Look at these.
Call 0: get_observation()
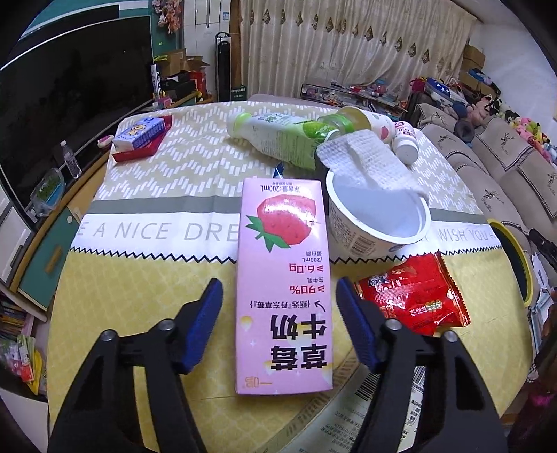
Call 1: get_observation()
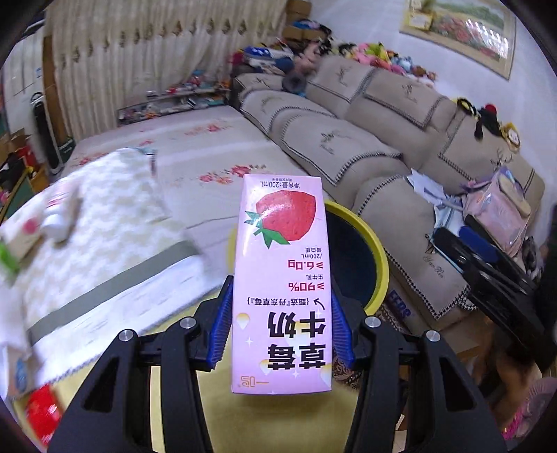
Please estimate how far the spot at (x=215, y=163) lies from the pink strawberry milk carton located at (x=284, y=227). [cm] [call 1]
About 126.6 cm
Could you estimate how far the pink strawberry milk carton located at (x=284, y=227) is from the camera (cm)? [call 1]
About 11.0 cm
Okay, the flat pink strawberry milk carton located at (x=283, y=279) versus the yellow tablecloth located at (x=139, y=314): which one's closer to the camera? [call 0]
The flat pink strawberry milk carton
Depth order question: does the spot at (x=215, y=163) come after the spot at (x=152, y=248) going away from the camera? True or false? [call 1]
True
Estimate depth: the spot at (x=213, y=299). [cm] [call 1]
About 9.2 cm
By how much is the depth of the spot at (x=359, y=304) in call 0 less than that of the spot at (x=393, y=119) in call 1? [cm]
107.0 cm
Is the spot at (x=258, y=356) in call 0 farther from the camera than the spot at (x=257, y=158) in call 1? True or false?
False
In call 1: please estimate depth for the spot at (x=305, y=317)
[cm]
About 9.2 cm
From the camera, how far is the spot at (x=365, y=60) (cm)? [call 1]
About 128.9 cm
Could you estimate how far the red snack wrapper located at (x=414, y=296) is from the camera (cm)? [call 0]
About 13.4 cm
